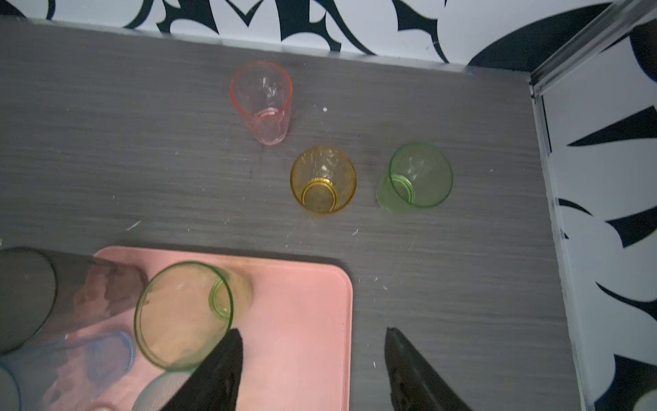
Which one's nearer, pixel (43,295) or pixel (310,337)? Pixel (43,295) is nearer the lens.
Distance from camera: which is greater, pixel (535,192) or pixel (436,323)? Pixel (535,192), I'd say.
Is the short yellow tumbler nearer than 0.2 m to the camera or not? Nope
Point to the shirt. I can't spot any shirt.
